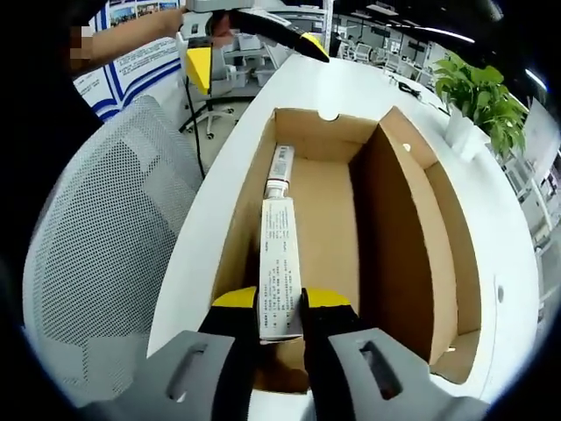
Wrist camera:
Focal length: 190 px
The camera sees the open shoe box at [385, 219] at a depth of 7.3 in.
From where the picture was taken, the spot at [374, 73] is about 33.2 in away.
Measured in 3D, the distance from the white tube at [279, 167] to the spot at [165, 74] is 72.8 in.
Between the white tube at [279, 167] and the spot at [245, 50], the one closer to the camera is the white tube at [279, 167].
The camera depth at the spot at [289, 289] is 4.5 in.
Of the spot at [165, 74] and the spot at [371, 203], the one farther from the camera is the spot at [165, 74].
The spot at [236, 121] lies at roughly 69.8 in from the camera.
